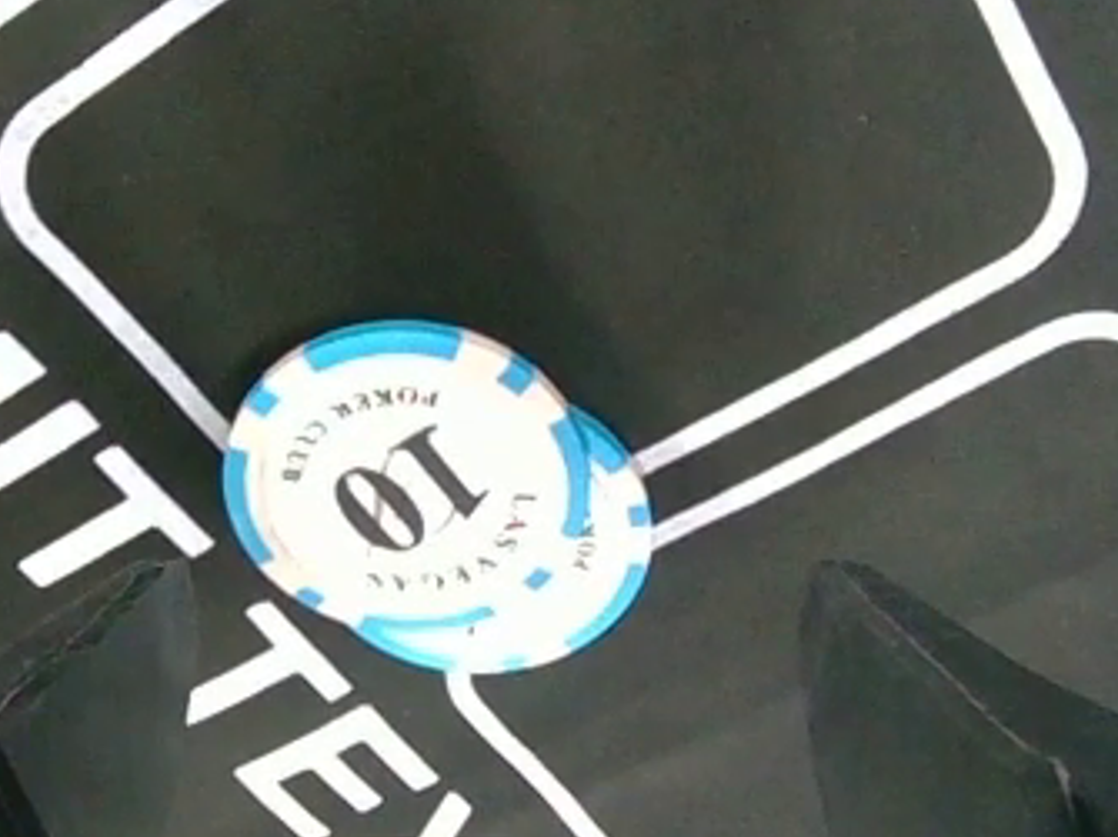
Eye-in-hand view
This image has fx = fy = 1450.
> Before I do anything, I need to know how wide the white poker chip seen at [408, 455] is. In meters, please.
That'd be about 0.040 m.
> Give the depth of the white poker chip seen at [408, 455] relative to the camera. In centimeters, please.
15.8 cm.
